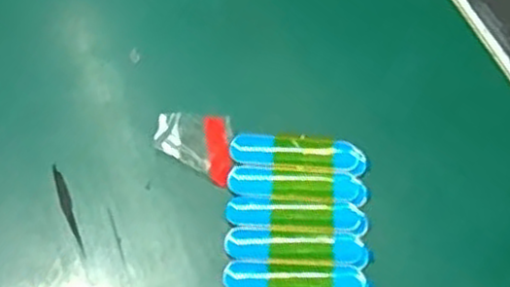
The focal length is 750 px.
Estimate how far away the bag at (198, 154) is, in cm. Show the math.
Edges: (153, 143), (231, 143)
Actual span: about 3.8 cm
Span in pixels = 231 - 153 = 78 px
Distance from the camera = focal length * actual span / span in pixels = 750 * 3.8 / 78 = 36.5 cm
